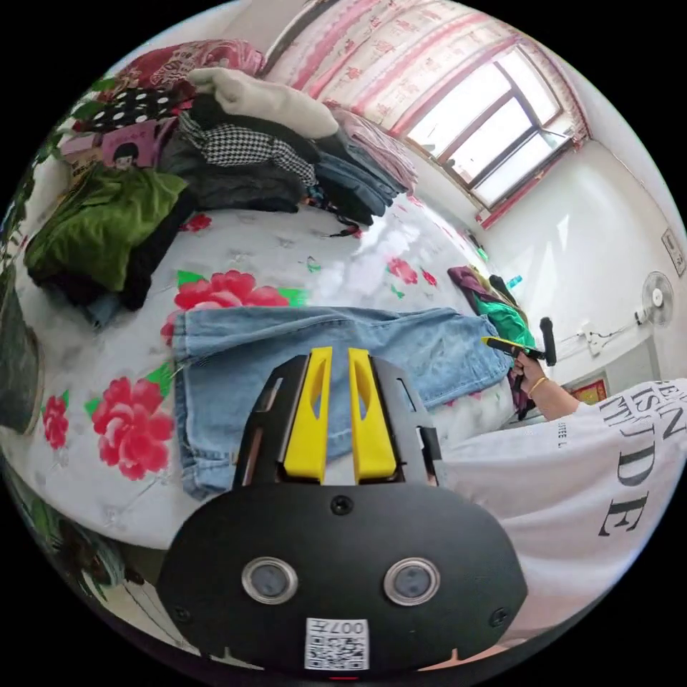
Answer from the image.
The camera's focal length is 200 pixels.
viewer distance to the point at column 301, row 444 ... 68 mm
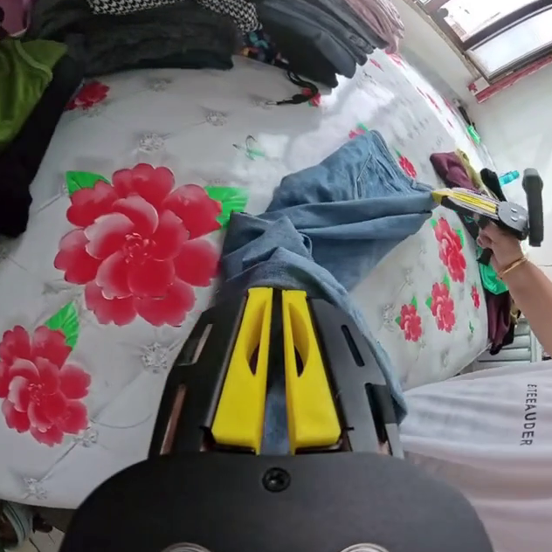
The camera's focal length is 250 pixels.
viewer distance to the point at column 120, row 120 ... 275 mm
